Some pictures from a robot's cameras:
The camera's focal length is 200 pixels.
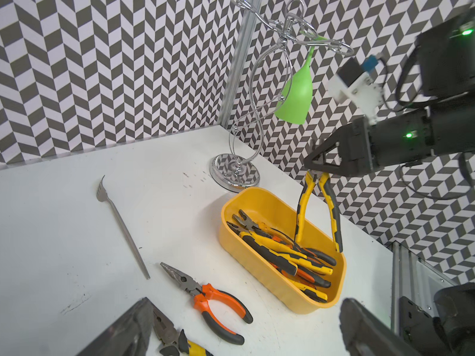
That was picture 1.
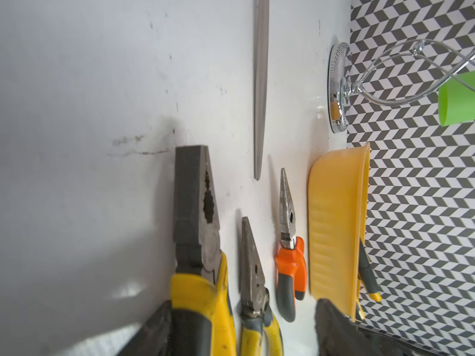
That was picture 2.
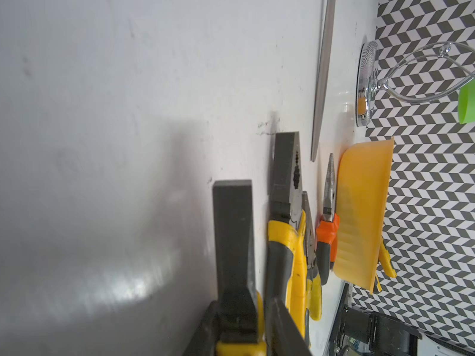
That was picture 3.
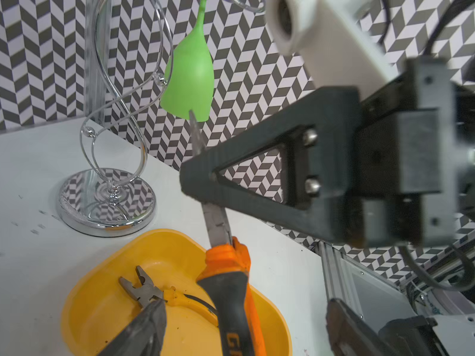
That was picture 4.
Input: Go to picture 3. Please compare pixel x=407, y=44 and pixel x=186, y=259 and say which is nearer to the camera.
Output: Out of pixel x=407, y=44 and pixel x=186, y=259, closest to the camera is pixel x=186, y=259.
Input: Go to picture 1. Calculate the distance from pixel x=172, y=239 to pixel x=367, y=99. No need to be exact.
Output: Measured point to point, pixel x=172, y=239 and pixel x=367, y=99 are 37 cm apart.
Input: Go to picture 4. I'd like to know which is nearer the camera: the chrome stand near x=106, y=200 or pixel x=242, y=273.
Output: When the chrome stand near x=106, y=200 and pixel x=242, y=273 are compared by distance to the camera, the closer is pixel x=242, y=273.
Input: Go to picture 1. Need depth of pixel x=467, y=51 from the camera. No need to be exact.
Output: The scene depth at pixel x=467, y=51 is 18 cm.
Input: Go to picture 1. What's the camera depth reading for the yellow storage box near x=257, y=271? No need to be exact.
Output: By my estimate, the yellow storage box near x=257, y=271 is 33 cm from the camera.
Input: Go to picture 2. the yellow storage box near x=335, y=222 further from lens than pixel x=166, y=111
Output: yes
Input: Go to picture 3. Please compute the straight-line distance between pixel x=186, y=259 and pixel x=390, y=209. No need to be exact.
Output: As the crow flies, pixel x=186, y=259 to pixel x=390, y=209 is 76 cm.
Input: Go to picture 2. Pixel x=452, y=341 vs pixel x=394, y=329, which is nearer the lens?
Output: Between pixel x=452, y=341 and pixel x=394, y=329, the one closer to the camera is pixel x=452, y=341.
